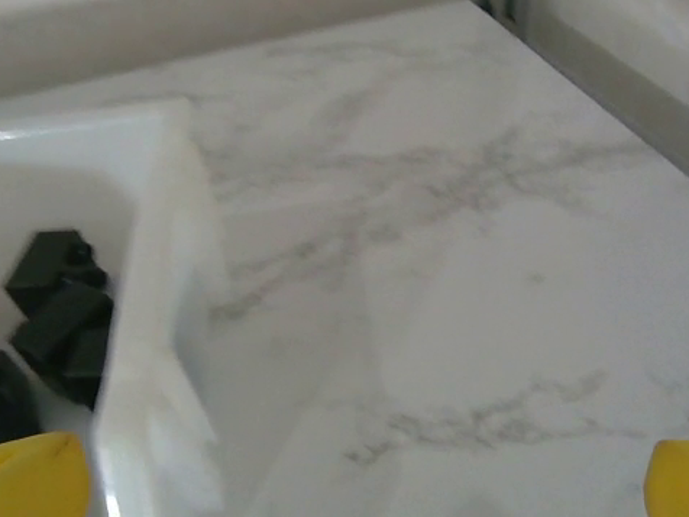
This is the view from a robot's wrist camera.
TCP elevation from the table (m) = 0.095
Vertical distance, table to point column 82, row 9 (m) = 0.042
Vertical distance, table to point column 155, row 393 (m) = 0.073
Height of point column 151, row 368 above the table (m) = 0.076
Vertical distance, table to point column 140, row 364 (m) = 0.077
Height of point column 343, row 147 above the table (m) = 0.000
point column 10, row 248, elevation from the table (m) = 0.026
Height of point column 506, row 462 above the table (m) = 0.000
